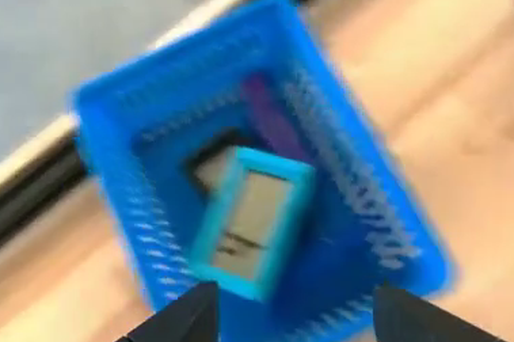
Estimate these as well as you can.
Does the part of the blue tray at [120, 107] lie within pixel columns 0 to width / 2? Yes
Would nudging the camera rightward bring the blue tray at [120, 107] closer to the middle of the view? No
